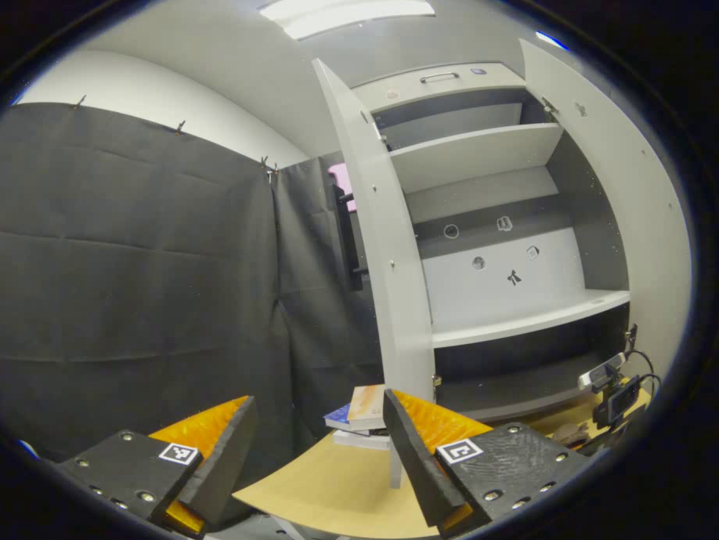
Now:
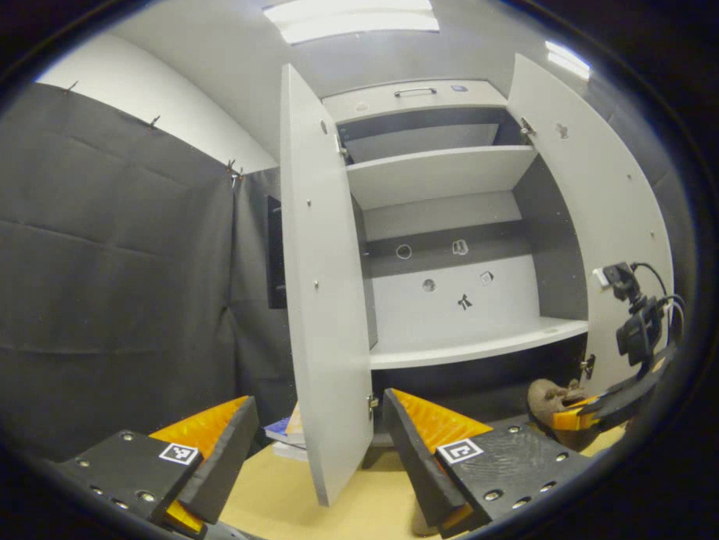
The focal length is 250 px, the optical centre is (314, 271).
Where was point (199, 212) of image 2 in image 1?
[241, 210]
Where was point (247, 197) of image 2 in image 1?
[286, 191]
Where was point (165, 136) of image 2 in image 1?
[194, 140]
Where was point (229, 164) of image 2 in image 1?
[263, 161]
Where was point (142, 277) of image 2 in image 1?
[193, 277]
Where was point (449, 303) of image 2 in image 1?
[499, 279]
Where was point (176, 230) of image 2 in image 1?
[221, 229]
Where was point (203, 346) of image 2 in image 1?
[258, 340]
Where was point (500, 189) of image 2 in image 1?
[534, 165]
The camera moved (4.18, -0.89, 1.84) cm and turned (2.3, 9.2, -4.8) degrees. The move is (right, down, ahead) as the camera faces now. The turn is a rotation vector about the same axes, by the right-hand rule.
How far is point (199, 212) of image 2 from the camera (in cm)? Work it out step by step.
Same point in image 1: (241, 210)
Lens distortion: too large to triangulate
Estimated depth ≈ 114.0 cm
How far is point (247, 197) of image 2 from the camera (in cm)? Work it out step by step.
Same point in image 1: (286, 191)
Lens distortion: too large to triangulate
Estimated depth ≈ 133.3 cm
